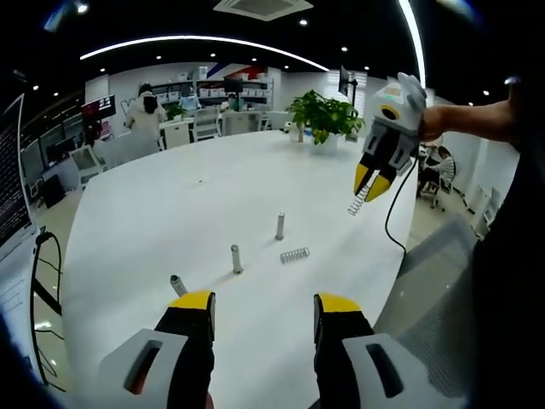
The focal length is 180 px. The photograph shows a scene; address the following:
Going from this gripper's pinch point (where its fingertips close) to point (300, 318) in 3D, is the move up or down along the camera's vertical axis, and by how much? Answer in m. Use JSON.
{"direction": "down", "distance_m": 0.091}

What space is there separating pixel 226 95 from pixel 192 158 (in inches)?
212.18

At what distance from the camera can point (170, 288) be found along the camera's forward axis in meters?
0.24

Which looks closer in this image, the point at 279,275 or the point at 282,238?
the point at 279,275

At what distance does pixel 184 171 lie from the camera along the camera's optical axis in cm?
63.0

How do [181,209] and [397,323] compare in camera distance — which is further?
[181,209]

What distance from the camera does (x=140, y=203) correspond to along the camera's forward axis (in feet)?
1.44

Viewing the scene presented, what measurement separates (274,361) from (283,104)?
26.087 ft

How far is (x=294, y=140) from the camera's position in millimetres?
1073

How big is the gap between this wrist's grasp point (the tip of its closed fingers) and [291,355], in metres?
0.14

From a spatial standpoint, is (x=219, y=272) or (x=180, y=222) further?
(x=180, y=222)

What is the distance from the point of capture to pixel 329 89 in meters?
4.97

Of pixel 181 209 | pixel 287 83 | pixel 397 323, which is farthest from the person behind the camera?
pixel 287 83

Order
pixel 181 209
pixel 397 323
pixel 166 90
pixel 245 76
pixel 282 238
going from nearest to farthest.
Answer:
pixel 397 323 < pixel 282 238 < pixel 181 209 < pixel 166 90 < pixel 245 76

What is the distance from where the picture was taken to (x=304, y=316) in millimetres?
222

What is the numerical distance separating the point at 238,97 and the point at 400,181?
4181 mm

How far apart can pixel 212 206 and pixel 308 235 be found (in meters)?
0.24

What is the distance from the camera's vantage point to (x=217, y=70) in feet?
14.88

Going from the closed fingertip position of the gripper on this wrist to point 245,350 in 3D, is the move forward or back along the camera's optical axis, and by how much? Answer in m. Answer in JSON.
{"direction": "forward", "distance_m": 0.063}

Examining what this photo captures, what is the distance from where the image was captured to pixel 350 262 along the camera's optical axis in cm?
30.6

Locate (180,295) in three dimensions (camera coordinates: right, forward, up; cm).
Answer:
(-12.5, 21.5, -11.8)

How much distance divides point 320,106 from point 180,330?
36.00 inches

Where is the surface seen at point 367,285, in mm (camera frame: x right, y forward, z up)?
(173, 262, -126)

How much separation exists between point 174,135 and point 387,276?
3.10 metres

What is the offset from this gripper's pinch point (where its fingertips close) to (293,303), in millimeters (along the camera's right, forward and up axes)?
(34, 125, -76)

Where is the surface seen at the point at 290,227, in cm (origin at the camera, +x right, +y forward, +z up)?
(4.9, 38.5, -3.3)

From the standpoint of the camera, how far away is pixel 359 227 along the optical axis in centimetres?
39.2
